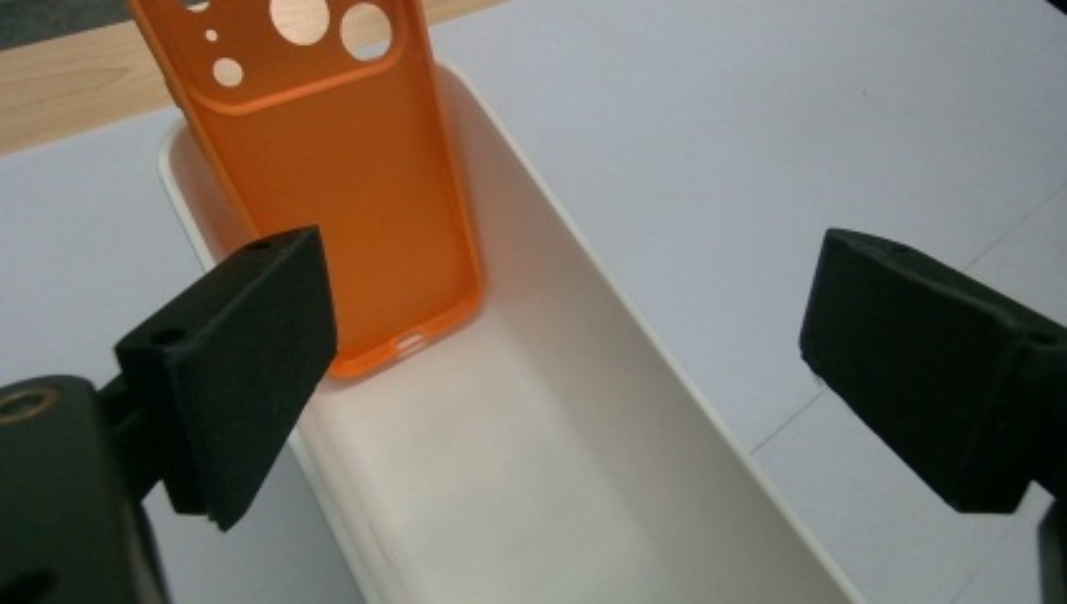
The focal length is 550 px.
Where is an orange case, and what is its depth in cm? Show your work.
Position in the image: (320, 134)
Opposite edges: (229, 195), (435, 96)
Size in the image = √((435 − 229)² + (195 − 96)²) = 229 px
True size ≈ 7.4 cm
Depth = focal length × true size / size in the image = 550 × 7.4 / 229 = 17.8 cm
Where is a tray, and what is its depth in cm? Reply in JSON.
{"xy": [527, 471], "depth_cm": 21.8}
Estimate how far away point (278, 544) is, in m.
0.194
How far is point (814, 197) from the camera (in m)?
0.316
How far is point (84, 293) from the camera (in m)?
0.224
